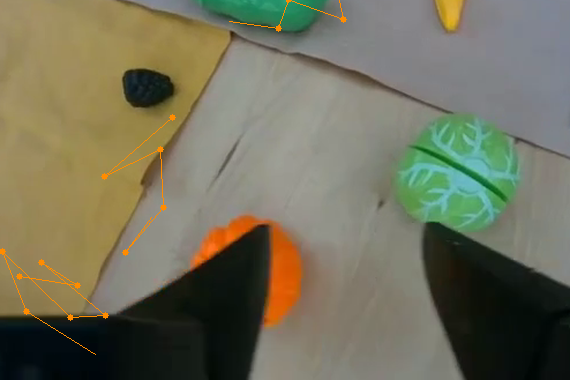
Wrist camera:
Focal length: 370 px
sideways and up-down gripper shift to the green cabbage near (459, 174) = 5 centimetres right and 0 centimetres up.
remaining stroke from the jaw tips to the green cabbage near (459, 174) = 4 centimetres.
